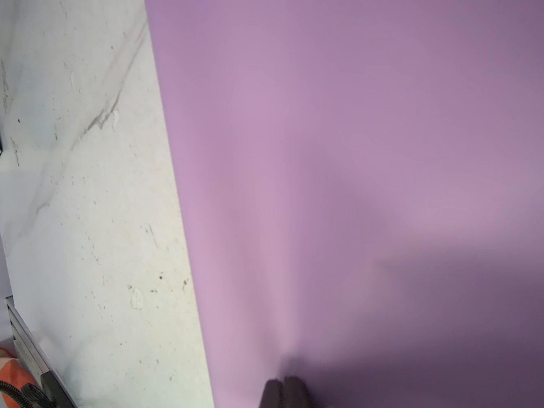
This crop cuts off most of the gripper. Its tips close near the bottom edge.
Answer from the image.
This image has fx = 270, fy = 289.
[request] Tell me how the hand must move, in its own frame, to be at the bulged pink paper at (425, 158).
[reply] 3.2 centimetres to the right, then 7.5 centimetres up, then 0.3 centimetres back
